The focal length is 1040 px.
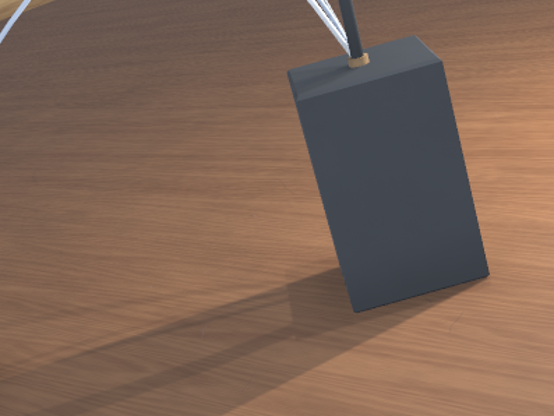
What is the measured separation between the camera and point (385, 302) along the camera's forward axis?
2.119ft

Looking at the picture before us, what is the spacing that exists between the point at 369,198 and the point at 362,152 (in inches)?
1.15

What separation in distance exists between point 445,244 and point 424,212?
0.025m

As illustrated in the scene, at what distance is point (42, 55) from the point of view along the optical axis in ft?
6.535

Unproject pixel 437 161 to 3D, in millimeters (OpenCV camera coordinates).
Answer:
(95, -28, 617)

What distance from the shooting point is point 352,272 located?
0.638 meters

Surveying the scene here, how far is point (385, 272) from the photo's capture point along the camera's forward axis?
639 mm

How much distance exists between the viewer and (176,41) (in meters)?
1.745

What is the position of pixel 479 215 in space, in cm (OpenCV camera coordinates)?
(14.4, 0.5, 73.7)

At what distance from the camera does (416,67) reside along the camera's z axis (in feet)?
1.961

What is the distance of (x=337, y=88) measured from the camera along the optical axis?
0.600 meters

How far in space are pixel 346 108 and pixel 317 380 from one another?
0.156 meters

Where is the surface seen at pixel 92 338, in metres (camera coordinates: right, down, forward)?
(-0.126, 0.089, 0.723)

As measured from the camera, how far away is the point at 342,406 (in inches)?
21.80

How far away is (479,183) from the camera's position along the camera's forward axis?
31.24 inches
